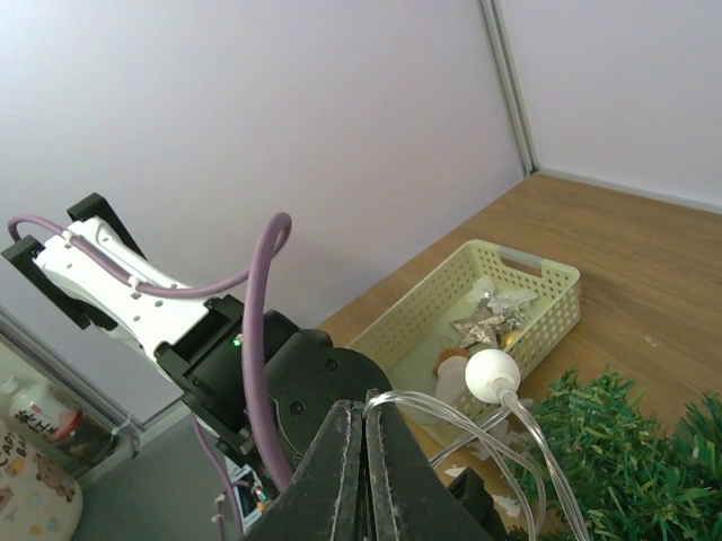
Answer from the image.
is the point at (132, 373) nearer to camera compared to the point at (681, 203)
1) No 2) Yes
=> 1
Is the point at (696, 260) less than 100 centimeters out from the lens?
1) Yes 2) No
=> 1
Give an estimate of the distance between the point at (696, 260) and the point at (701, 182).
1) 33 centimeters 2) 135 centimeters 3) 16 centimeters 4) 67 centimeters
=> 3
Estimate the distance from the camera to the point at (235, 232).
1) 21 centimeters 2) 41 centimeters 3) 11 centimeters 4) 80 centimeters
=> 4
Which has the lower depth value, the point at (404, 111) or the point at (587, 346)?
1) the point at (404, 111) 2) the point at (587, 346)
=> 2
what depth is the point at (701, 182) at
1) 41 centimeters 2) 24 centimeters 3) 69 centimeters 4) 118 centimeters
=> 3
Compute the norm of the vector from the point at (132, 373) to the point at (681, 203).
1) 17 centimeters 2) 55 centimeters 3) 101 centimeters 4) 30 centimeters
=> 3
